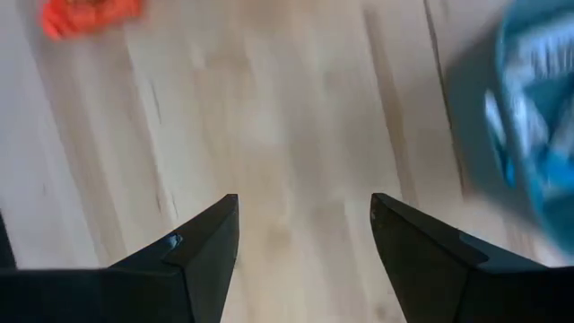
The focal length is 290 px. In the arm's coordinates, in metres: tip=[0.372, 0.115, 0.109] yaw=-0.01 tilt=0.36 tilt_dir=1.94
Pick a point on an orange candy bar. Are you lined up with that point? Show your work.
Orange candy bar: pixel (73, 17)
Going straight down, the gripper lands at: (320, 181)
Error right in the picture: about -0.173 m
Error up in the picture: about 0.115 m
Picture right, in the arm's axes = (cos(yaw), sin(yaw)) = (cos(-0.01), sin(-0.01)) = (1.000, -0.010)
Picture up, in the arm's axes = (-sin(yaw), cos(yaw)) = (0.010, 1.000)
Move = error right * picture right + error up * picture up = -0.173 * (1.000, -0.010) + 0.115 * (0.010, 1.000) = (-0.172, 0.117) m
Target = tip + move = (0.372, 0.115) + (-0.172, 0.117) = (0.200, 0.232) m
Length of the move = sqrt((-0.172)^2 + 0.117^2) = 0.208 m
Lined up (within 0.02 m)? 0.208 >= 0.02, so no
